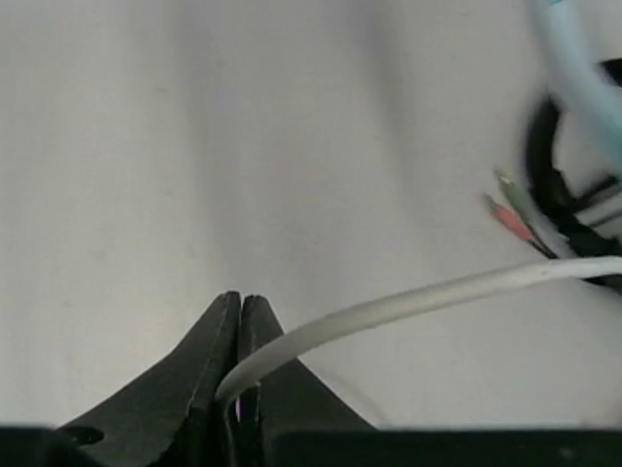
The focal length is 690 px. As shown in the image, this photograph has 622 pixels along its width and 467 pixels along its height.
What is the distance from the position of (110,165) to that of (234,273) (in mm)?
101

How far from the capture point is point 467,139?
1.673 ft

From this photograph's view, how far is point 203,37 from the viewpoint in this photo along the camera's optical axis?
44.7cm

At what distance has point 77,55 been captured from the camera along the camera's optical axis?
41.4 centimetres

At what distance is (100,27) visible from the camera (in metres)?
0.422

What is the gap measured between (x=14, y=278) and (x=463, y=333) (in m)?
0.297

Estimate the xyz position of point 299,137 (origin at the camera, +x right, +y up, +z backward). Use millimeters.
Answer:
(-8, 65, -460)

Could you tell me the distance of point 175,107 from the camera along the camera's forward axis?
1.417 feet

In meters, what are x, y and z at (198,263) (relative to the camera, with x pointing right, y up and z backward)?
(-0.070, -0.018, -0.422)

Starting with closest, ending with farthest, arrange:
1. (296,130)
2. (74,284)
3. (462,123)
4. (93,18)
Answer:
(74,284) → (93,18) → (296,130) → (462,123)

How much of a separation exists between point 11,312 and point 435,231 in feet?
0.931

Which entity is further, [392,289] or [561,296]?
[561,296]

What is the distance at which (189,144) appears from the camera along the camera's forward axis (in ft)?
1.416

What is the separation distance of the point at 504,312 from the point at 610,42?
0.253 metres

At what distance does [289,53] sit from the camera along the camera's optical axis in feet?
1.534

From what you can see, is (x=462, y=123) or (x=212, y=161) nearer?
(x=212, y=161)

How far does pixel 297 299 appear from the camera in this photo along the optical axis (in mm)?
442
